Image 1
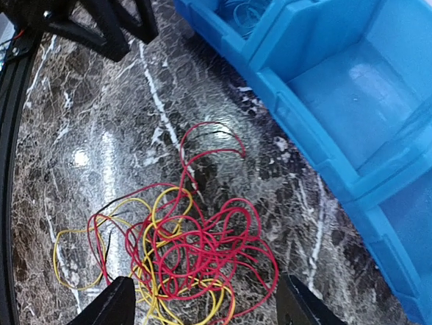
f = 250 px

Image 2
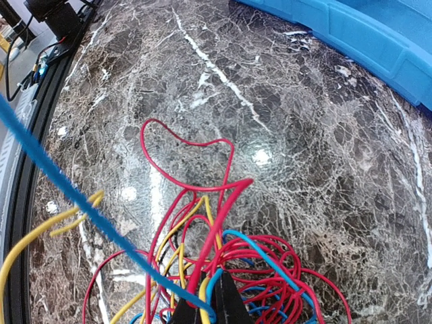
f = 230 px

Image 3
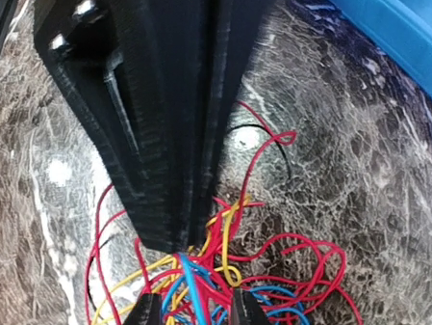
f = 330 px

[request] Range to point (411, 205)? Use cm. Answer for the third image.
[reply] Approx. 18.7 centimeters
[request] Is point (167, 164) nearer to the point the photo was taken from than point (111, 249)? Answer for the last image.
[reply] Yes
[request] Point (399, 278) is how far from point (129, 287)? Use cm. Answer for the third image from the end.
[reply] Approx. 22.0 centimeters
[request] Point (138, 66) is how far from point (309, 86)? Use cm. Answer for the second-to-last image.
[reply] Approx. 18.7 centimeters
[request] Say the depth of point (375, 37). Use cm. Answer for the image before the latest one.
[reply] Approx. 12.4 centimeters
